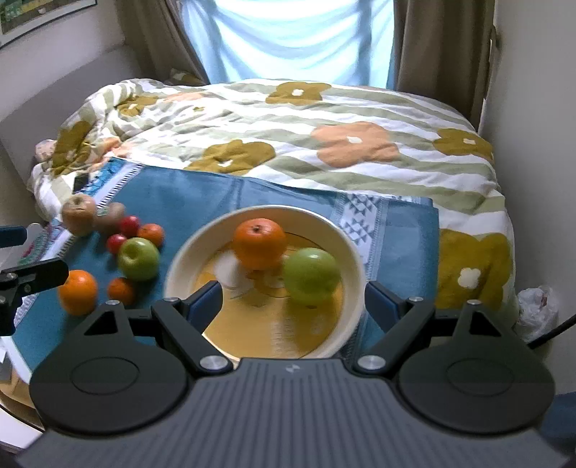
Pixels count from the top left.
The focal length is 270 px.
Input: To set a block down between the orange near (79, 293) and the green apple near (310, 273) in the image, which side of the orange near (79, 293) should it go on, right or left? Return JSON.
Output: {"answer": "right"}
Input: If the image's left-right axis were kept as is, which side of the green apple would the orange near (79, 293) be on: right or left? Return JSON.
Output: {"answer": "left"}
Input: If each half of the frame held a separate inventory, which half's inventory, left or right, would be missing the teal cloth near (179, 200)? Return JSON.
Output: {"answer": "right"}
